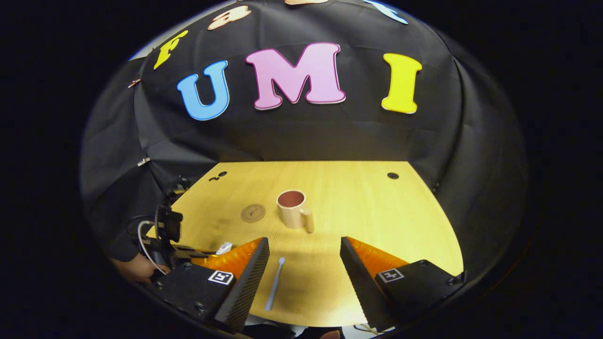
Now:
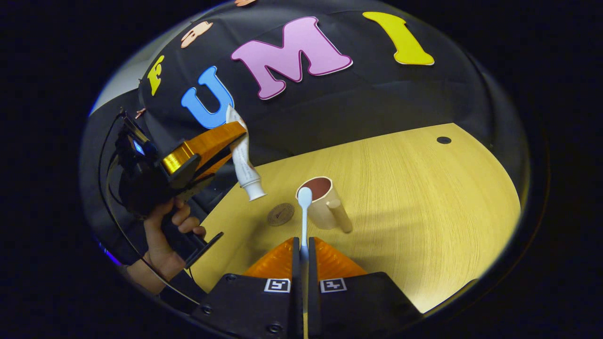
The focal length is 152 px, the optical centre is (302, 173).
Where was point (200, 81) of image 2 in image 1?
[206, 71]
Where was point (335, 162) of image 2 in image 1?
[301, 176]
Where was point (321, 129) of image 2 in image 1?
[297, 145]
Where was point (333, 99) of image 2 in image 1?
[316, 124]
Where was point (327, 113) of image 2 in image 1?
[306, 134]
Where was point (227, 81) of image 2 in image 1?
[231, 80]
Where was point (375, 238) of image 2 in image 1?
[328, 238]
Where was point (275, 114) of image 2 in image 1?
[262, 123]
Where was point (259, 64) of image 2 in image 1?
[267, 75]
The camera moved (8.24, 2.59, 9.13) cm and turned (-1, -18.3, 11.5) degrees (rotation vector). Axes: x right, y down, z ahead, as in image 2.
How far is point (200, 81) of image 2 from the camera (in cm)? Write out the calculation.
In image 1: (206, 71)
Lens distortion: too large to triangulate
Depth by eye ~ 43.5 cm
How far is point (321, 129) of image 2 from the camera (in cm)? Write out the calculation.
In image 1: (297, 145)
Lens distortion: too large to triangulate
Depth by eye ~ 56.1 cm
